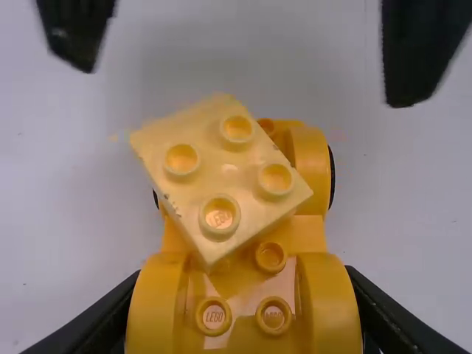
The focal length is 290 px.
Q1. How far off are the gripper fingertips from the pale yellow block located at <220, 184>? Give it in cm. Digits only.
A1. 4.1

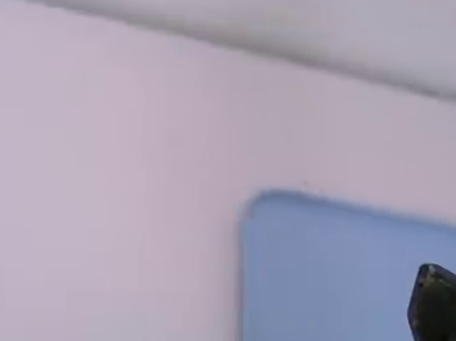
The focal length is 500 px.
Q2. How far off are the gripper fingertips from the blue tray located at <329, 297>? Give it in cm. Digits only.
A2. 32.6

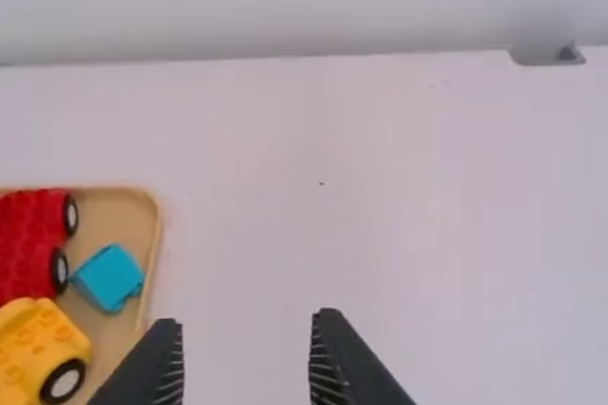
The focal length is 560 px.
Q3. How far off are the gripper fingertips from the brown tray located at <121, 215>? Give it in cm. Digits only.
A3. 32.9

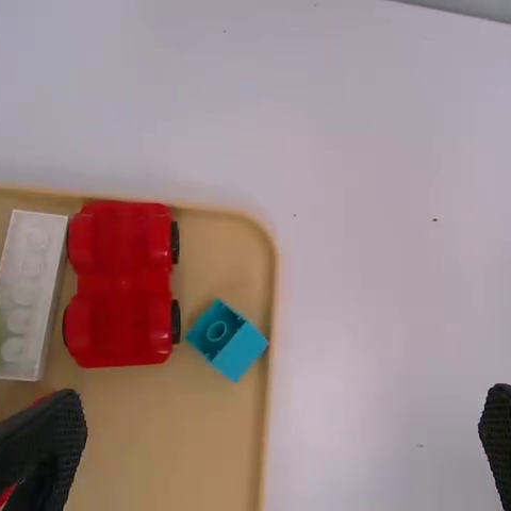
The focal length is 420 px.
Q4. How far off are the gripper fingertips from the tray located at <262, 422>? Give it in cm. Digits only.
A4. 18.2

